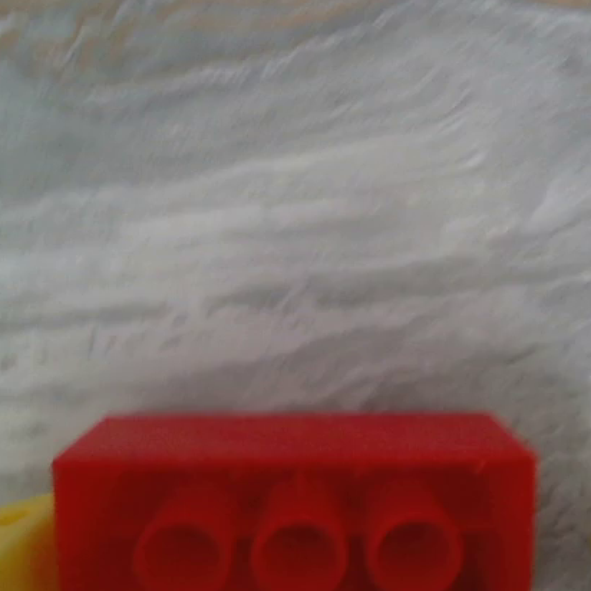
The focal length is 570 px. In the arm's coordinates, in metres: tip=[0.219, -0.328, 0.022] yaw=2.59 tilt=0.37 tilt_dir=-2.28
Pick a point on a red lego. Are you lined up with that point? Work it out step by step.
Red lego: pixel (294, 542)
Spot straight below the gripper: (343, 525)
Offset right in the picture ≈ -0.007 m
Offset up in the picture ≈ 0.004 m
Picture right, in the arm's axes = (cos(yaw), sin(yaw)) = (cos(2.59), sin(2.59)) = (-0.852, 0.524)
Picture up, in the arm's axes = (-sin(yaw), cos(yaw)) = (-0.524, -0.852)
Move = offset right · picture right + offset up · picture up = -0.007 · (-0.852, 0.524) + 0.004 · (-0.524, -0.852) = (0.004, -0.007) m
Target = tip + move = (0.219, -0.328) + (0.004, -0.007) = (0.223, -0.335) m
Distance to move = √(0.004² + (-0.007)²) = 0.008 m
Lined up (within 0.02 m)? 0.008 < 0.02, so yes
